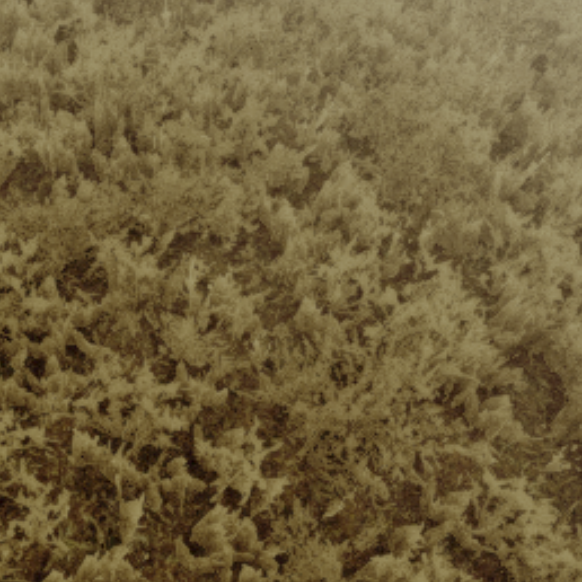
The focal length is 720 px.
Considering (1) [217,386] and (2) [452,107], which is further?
(2) [452,107]

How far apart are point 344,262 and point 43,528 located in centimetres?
212

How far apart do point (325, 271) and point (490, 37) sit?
2.85 meters

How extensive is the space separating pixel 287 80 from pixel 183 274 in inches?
83.7

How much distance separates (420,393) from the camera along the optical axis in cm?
398

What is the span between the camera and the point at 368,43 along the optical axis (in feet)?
18.7

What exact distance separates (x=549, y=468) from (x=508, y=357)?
2.22 ft

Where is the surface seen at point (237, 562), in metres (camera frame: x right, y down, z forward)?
(-0.30, 1.31, 3.72)

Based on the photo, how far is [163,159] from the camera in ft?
15.0

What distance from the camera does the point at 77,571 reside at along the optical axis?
10.6ft

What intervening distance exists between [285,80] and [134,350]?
7.77 feet

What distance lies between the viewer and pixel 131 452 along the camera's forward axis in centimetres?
367

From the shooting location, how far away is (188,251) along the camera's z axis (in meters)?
4.63

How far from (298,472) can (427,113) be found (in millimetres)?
2637

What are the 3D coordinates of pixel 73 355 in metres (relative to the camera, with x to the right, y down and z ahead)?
(-1.26, 0.36, 4.03)

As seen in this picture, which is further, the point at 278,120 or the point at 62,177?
the point at 278,120

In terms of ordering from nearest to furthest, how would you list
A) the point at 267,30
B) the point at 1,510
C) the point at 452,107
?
the point at 1,510, the point at 267,30, the point at 452,107

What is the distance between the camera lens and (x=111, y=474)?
3.66 metres

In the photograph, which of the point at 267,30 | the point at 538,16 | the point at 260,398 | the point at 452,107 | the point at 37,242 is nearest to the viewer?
the point at 37,242

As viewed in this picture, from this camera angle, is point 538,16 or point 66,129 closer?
point 66,129

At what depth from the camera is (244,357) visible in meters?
4.33

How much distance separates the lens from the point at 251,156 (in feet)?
17.1

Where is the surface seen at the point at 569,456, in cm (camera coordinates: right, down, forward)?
(151, 90, 457)
